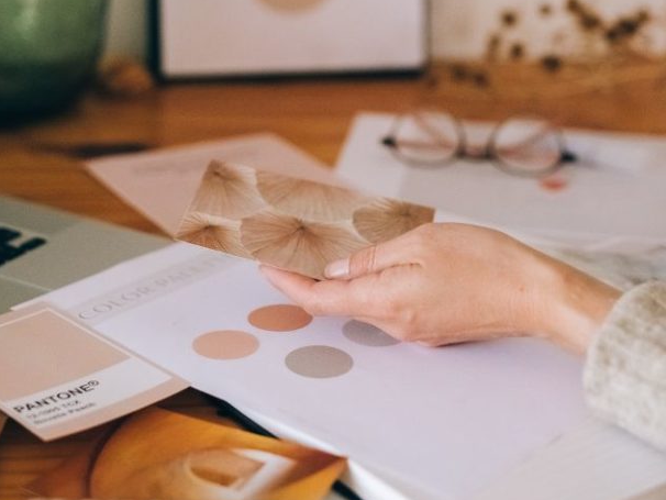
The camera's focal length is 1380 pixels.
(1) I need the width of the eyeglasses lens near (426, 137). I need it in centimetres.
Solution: 4.7 cm
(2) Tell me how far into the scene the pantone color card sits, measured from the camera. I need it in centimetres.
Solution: 66.2 cm
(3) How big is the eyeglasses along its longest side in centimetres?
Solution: 13.5 cm
